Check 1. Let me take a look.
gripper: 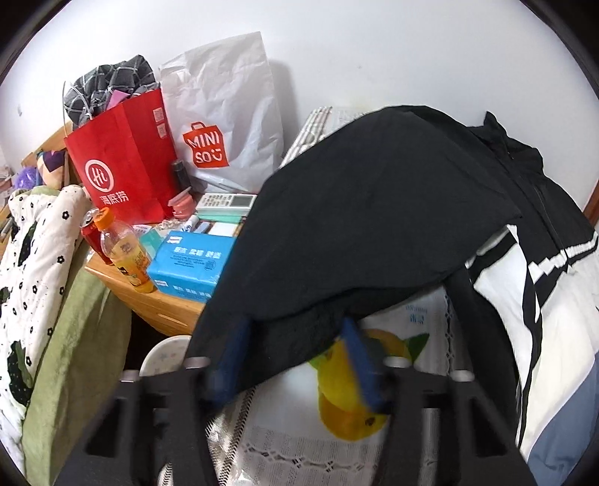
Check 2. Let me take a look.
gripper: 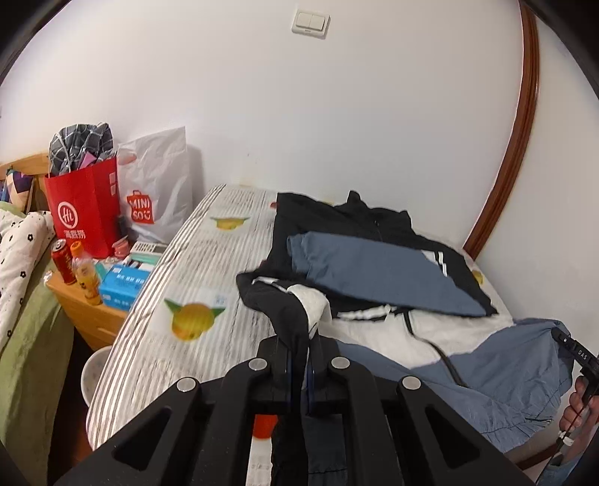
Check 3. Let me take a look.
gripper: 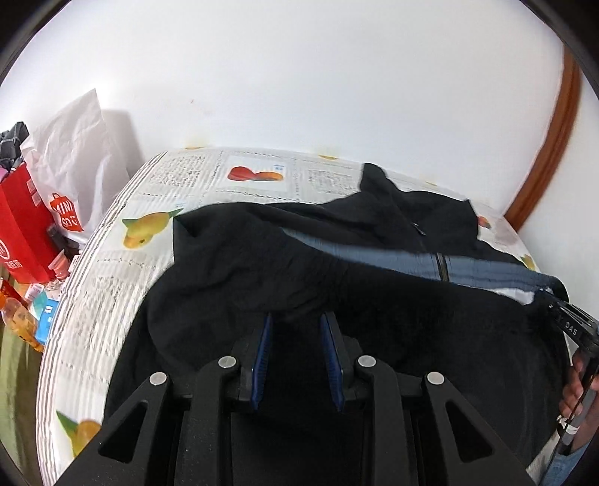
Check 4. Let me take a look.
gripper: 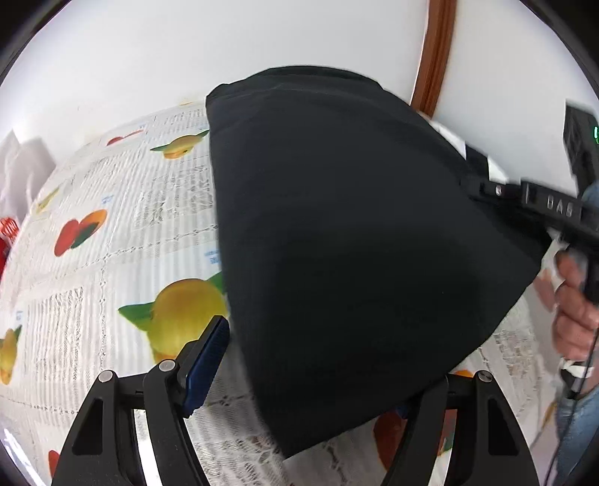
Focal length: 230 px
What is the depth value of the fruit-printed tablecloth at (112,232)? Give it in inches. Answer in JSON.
{"answer_in": 6.1}
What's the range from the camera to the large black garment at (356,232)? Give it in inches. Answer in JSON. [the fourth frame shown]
{"answer_in": 4.1}
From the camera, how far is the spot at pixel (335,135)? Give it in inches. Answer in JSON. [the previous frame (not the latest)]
{"answer_in": 15.0}
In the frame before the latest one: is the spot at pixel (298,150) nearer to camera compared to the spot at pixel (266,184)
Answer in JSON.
{"answer": false}
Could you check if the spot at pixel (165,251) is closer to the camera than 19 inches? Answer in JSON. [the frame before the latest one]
{"answer": true}
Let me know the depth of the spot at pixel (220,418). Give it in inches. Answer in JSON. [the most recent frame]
{"answer_in": 3.4}
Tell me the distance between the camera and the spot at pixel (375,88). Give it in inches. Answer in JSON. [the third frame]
{"answer_in": 12.1}
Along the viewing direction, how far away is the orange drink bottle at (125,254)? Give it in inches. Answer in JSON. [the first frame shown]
{"answer_in": 10.7}
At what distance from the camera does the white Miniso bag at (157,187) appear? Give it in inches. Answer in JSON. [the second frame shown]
{"answer_in": 19.7}
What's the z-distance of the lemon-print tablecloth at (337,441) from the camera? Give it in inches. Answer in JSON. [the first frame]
{"answer_in": 3.3}
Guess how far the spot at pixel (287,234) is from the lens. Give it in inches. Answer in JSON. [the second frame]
{"answer_in": 16.5}
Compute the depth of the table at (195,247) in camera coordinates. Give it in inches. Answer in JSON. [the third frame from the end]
{"answer_in": 15.0}
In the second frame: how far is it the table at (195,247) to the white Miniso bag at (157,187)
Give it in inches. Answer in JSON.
{"answer_in": 10.8}
